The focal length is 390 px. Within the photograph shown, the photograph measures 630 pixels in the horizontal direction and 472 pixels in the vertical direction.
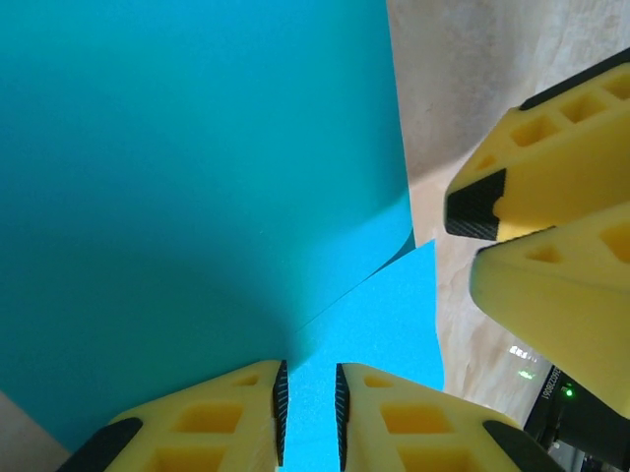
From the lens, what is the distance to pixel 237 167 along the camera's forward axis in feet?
0.25

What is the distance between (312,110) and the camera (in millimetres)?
87

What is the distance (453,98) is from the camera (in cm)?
13.1

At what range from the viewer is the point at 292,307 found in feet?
0.31

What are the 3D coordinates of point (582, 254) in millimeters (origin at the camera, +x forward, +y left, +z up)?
(71, -51, -3)

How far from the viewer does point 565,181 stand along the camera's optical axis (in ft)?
0.32

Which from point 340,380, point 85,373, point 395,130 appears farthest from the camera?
point 395,130

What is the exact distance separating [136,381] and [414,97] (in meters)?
0.10

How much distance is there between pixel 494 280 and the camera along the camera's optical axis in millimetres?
81

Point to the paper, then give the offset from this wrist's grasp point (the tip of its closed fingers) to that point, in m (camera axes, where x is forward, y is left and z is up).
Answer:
[197,177], offset (-0.024, 0.021, 0.045)

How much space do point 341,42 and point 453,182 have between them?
4.7cm

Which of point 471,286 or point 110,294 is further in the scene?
point 471,286

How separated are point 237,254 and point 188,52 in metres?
0.04

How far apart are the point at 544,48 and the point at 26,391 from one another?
0.756 feet

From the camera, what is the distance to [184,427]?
6.8 cm

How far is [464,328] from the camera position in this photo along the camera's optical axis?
0.598ft

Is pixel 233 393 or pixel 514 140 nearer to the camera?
pixel 233 393

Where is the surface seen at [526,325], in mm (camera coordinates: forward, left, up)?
(81, -46, -18)
